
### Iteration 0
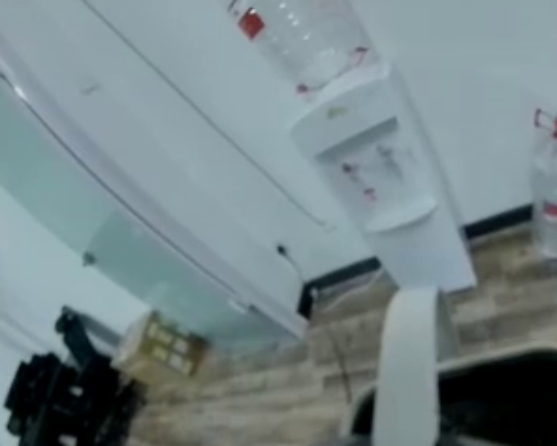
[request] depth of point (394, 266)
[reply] 90.0cm
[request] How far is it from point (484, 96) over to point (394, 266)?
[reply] 62.8cm
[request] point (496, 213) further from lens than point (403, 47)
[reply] yes

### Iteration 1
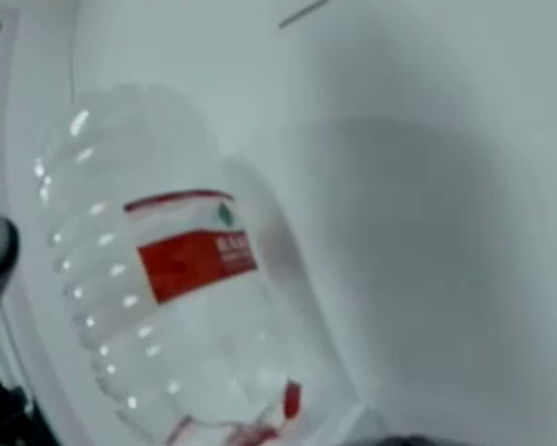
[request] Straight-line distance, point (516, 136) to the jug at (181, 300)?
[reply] 38.7cm
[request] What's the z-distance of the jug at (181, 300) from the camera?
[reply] 29.3cm
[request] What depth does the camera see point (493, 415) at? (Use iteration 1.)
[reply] 23.7cm
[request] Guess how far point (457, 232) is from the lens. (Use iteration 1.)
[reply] 28.1cm
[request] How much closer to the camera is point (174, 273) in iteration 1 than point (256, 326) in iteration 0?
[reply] 111.8cm
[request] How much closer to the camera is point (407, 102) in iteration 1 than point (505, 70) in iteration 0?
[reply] 33.8cm
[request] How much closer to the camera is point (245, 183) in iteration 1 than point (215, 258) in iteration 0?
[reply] 73.8cm
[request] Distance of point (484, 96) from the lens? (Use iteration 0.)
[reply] 72.4cm
